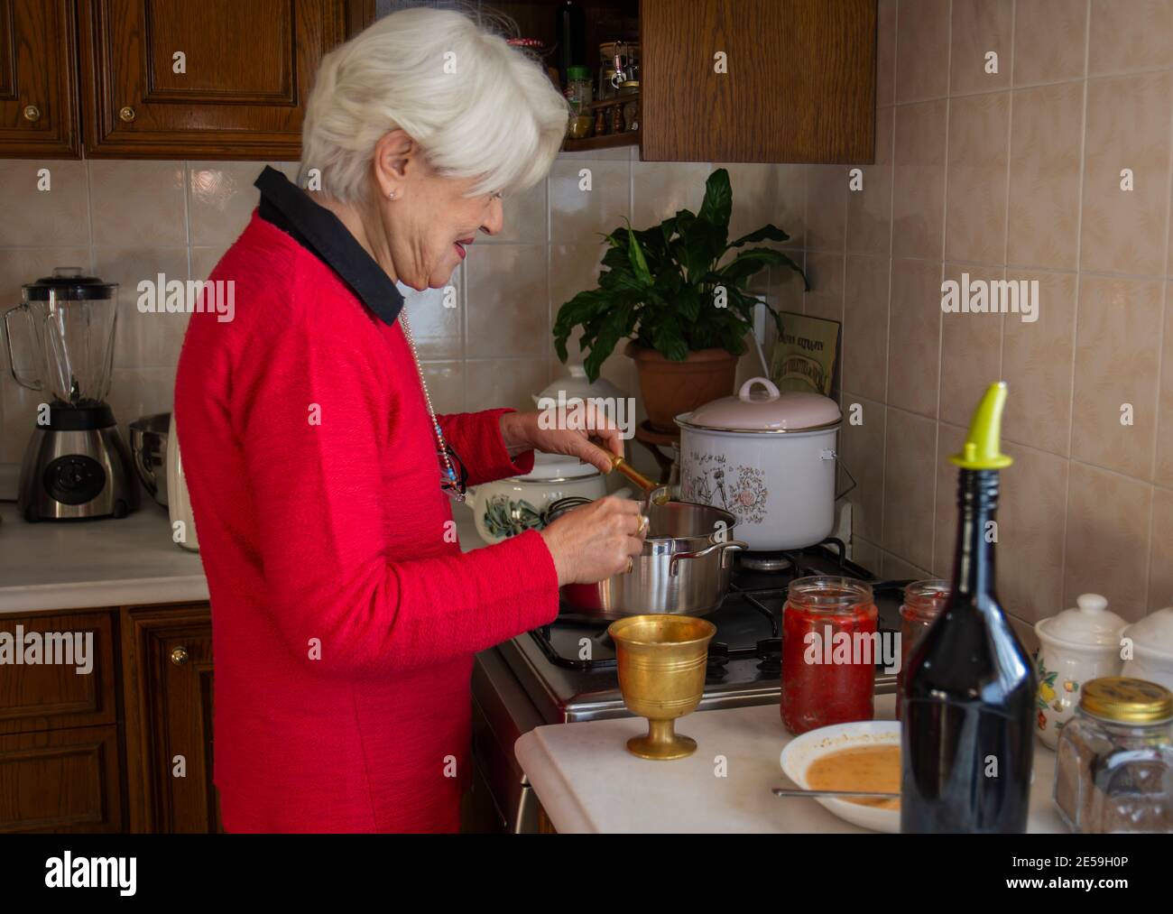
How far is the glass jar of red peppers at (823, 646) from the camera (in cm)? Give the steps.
Opposite edges: (830, 576), (827, 726)
Actual size ≈ 15.1 cm
Size in the image = √((830 − 827)² + (726 − 576)²) = 150 px
Focal length ≈ 1300 px
Depth = focal length × actual size ÷ size in the image = 1300 × 15.1 ÷ 150 = 130.9 cm
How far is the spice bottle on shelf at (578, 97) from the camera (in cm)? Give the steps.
Opposite edges: (579, 65), (578, 139)
Actual size ≈ 12.6 cm
Size in the image = √((579 − 578)² + (139 − 65)²) = 74 px
Depth = focal length × actual size ÷ size in the image = 1300 × 12.6 ÷ 74 = 221.4 cm
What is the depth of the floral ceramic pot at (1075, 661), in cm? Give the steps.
Opposite edges: (1099, 594), (1051, 749)
Actual size ≈ 15.6 cm
Size in the image = √((1099 − 1051)² + (749 − 594)²) = 162 px
Depth = focal length × actual size ÷ size in the image = 1300 × 15.6 ÷ 162 = 125.2 cm
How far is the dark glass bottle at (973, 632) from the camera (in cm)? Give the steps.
Opposite edges: (992, 381), (989, 832)
Actual size ≈ 30.6 cm
Size in the image = √((992 − 989)² + (832 − 381)²) = 451 px
Depth = focal length × actual size ÷ size in the image = 1300 × 30.6 ÷ 451 = 88.2 cm
